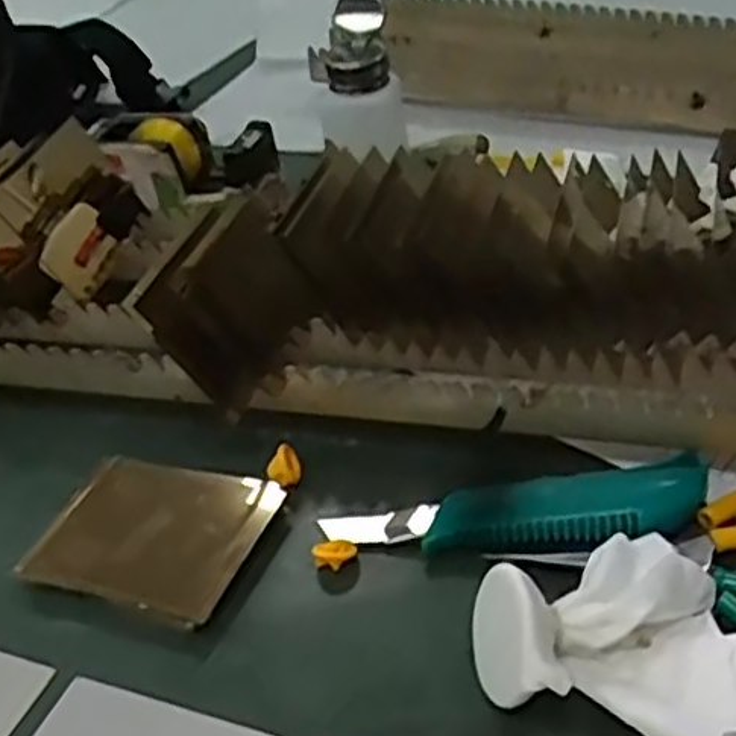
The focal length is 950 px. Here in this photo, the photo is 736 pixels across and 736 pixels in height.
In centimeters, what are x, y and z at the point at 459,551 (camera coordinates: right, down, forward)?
(4.1, 8.3, 42.5)

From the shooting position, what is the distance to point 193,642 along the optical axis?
1.343 ft

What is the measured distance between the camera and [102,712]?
0.392 m

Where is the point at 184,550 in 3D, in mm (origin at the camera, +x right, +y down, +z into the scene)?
(-84, 83, 435)

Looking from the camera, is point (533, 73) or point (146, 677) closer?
point (146, 677)

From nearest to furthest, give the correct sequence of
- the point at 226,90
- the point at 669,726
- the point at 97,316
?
the point at 669,726
the point at 97,316
the point at 226,90

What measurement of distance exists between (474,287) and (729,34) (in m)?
0.416

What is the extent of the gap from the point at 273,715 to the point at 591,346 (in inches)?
8.52

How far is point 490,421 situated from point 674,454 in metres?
0.088

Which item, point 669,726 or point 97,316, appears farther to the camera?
point 97,316

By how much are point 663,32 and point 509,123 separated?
13.9 centimetres

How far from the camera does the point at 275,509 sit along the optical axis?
45.3 centimetres

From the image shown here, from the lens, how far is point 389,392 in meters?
0.468

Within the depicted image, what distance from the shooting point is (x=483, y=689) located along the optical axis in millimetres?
371

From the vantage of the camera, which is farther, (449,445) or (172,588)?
(449,445)

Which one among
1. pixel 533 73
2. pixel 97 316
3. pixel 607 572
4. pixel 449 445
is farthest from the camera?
pixel 533 73

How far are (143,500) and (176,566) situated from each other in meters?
0.046

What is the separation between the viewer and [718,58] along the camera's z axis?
2.434 ft

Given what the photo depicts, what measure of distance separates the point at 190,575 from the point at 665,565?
20.5 centimetres

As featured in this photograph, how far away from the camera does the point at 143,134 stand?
25.51 inches

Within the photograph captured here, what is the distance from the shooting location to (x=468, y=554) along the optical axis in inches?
16.67

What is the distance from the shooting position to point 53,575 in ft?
1.438

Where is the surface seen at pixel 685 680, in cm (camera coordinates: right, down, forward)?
(12.0, 11.8, 35.3)
